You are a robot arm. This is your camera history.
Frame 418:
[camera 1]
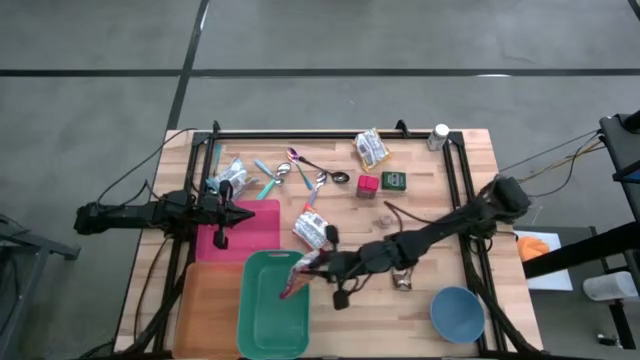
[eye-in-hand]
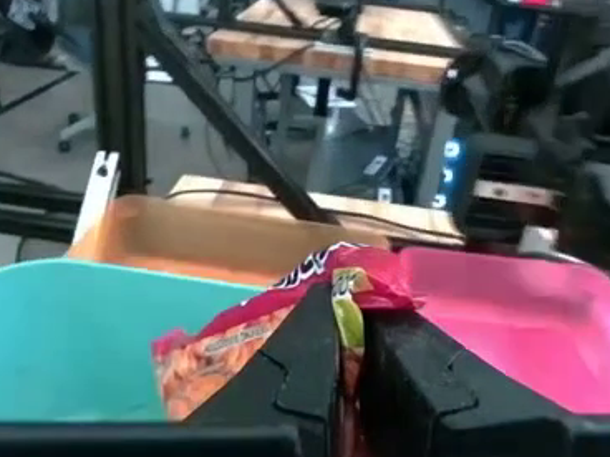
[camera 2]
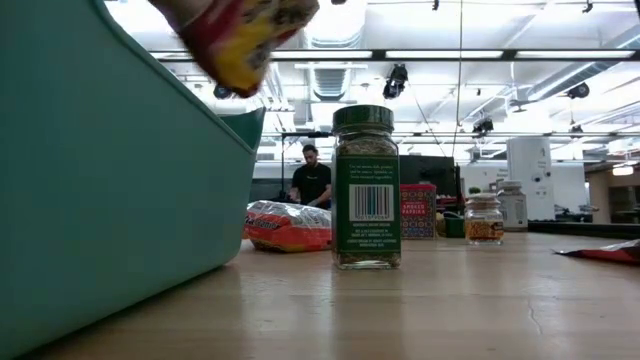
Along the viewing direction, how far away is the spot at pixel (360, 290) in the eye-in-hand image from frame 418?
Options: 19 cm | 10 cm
10 cm
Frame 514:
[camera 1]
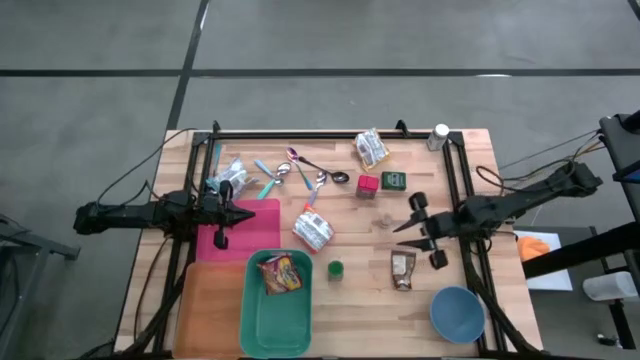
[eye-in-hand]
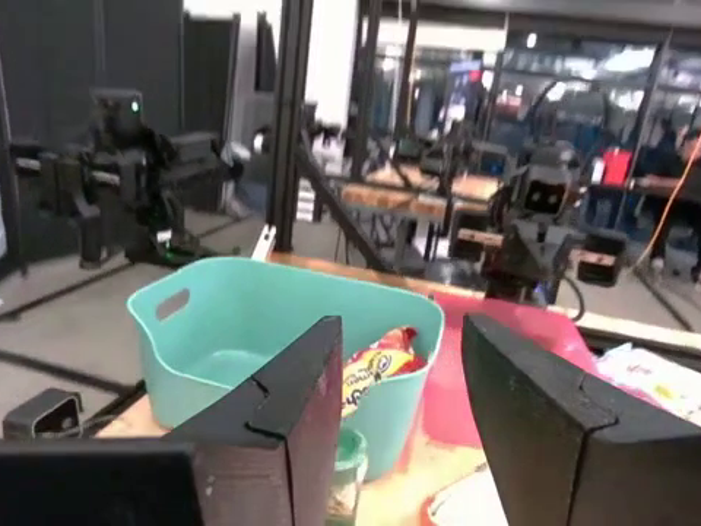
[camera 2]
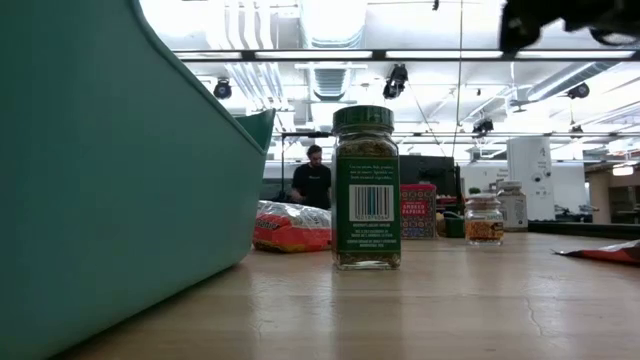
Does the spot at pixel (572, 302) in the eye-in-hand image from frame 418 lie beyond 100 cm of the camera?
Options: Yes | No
No
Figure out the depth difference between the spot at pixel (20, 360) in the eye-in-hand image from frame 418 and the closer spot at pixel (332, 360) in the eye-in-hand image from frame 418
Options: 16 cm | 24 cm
24 cm
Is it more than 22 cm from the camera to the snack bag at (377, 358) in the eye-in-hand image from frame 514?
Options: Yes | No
Yes
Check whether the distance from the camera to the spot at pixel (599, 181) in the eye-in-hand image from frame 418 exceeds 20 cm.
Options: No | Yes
Yes
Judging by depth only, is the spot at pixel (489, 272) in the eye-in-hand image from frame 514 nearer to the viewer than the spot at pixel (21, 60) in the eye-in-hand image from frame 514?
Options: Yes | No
Yes
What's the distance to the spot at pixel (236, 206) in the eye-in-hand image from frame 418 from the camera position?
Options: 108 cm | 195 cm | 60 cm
60 cm
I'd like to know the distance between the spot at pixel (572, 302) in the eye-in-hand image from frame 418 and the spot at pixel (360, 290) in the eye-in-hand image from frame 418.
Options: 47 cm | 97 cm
47 cm
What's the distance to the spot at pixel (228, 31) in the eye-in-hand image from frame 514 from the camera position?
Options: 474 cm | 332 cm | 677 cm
332 cm
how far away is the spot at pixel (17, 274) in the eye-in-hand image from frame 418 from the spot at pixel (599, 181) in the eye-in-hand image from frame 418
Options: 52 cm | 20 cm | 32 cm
32 cm
